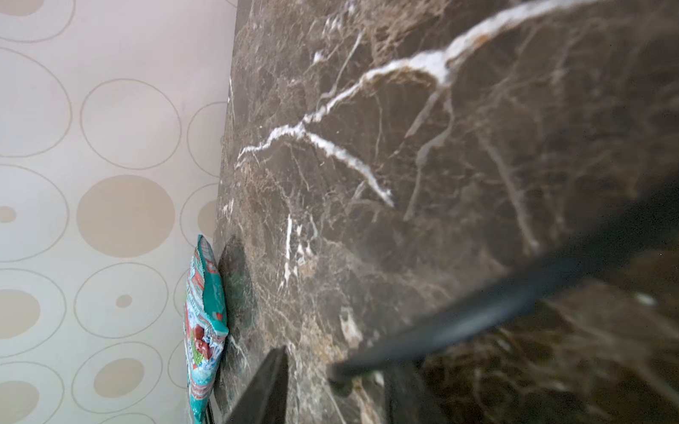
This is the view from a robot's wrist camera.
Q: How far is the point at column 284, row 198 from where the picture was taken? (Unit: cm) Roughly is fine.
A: 19 cm
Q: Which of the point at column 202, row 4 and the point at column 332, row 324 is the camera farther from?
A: the point at column 202, row 4
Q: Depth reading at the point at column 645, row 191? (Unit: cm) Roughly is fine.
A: 5 cm
